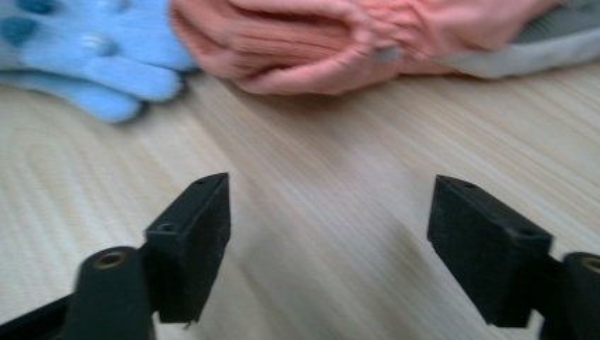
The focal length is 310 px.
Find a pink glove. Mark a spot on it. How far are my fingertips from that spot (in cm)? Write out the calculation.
Where the fingertips would meet: pixel (323, 187), depth ~ 11.2 cm
Pink glove: pixel (292, 46), depth ~ 9.9 cm
Forward = object depth - fingertip depth = 9.9 - 11.2 = -1.3 cm
Right of the fingertips ~ -1.1 cm
Down from the fingertips ~ -4.7 cm
Total distance = sqrt(forward**2 + right**2 + down**2) = sqrt((-1.3)**2 + (-1.1)**2 + (-4.7)**2) = 5.0 cm
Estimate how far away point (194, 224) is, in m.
0.067
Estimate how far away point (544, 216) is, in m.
0.117
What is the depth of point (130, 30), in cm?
14.3
